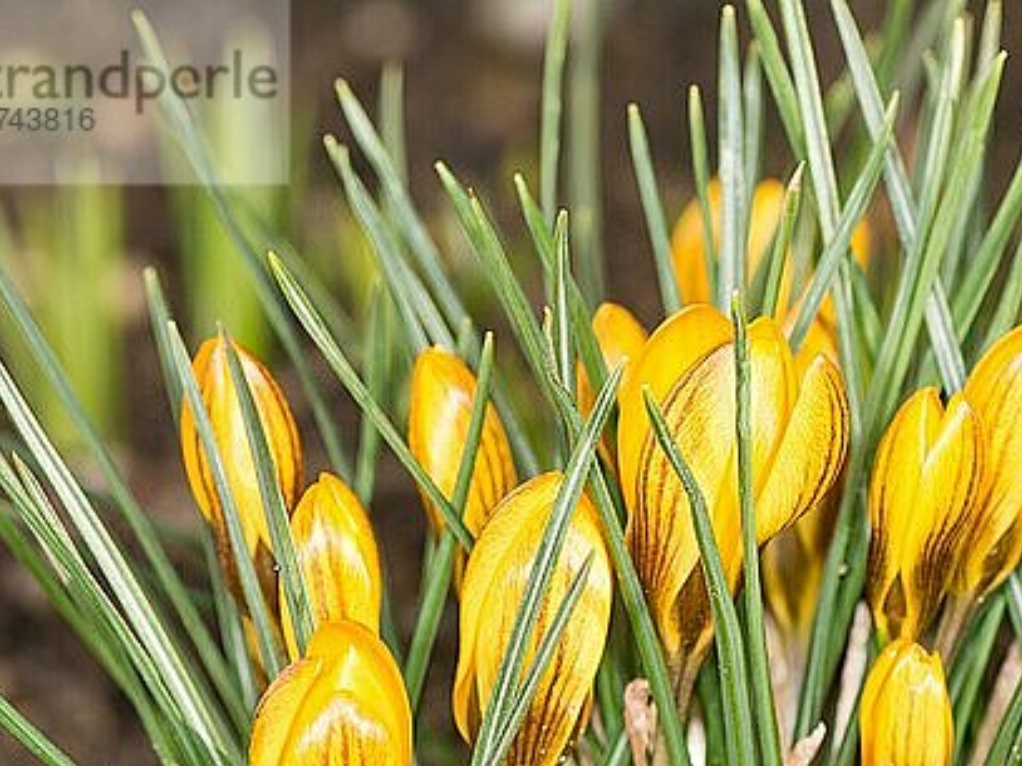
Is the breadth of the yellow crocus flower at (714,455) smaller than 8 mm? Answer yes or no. No.
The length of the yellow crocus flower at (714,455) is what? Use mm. 31
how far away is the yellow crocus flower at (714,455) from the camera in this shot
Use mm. 275
